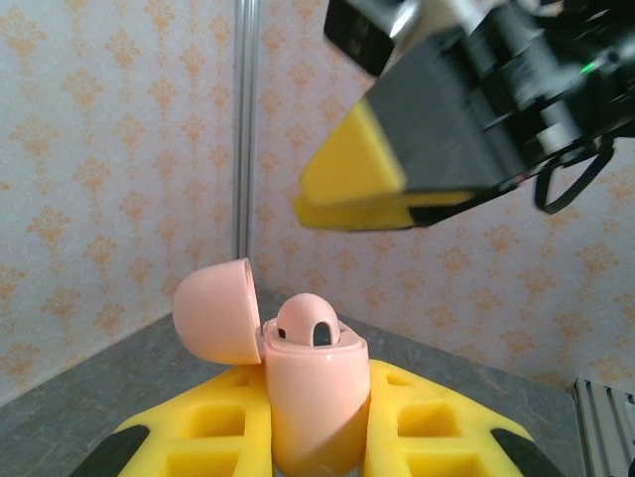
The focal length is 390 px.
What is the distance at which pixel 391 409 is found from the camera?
0.253 ft

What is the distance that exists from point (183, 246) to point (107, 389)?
1.022 ft

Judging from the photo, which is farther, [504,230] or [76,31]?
[504,230]

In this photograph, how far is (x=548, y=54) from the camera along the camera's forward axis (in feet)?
0.462

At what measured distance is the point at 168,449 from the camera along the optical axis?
6.5cm

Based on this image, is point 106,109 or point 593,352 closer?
point 106,109

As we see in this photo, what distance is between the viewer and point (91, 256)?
2.047ft

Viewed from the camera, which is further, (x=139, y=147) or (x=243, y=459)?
(x=139, y=147)

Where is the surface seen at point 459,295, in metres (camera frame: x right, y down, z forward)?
(0.280, 0.107, 0.740)

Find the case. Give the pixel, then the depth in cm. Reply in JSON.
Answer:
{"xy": [316, 398], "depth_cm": 7.7}

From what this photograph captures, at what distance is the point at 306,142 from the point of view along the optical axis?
80.6 centimetres

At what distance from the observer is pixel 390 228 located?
0.206m

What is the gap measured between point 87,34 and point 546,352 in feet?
2.928

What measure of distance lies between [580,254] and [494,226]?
5.40 inches

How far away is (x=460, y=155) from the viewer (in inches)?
5.19

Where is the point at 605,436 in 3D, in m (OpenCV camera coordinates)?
(0.422, 0.283, 0.557)

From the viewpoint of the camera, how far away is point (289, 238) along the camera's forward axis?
2.951 feet

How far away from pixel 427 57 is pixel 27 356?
0.673 m
